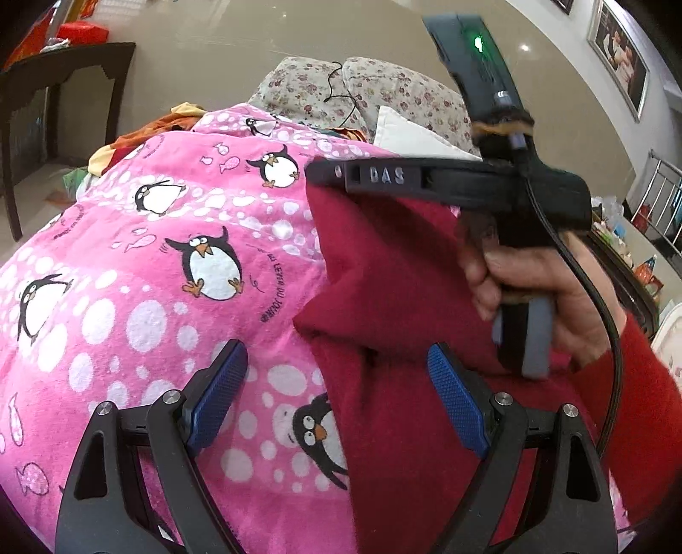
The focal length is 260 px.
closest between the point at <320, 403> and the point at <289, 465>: The point at <289, 465>
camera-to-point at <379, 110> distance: 71.1 centimetres
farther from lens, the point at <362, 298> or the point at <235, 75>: The point at <235, 75>
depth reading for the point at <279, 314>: 13.7 centimetres
